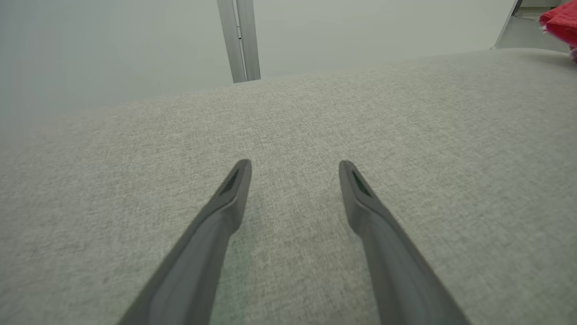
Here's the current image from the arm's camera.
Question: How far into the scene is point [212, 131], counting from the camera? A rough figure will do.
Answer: It's roughly 6 in from the lens.

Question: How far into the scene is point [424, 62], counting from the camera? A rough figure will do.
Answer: It's roughly 11 in from the lens.

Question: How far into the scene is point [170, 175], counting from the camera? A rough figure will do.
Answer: It's roughly 5 in from the lens.

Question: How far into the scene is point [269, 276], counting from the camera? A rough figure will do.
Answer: It's roughly 3 in from the lens.

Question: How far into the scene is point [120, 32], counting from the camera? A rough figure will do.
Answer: It's roughly 17 in from the lens.

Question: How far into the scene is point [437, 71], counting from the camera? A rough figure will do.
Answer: It's roughly 10 in from the lens.

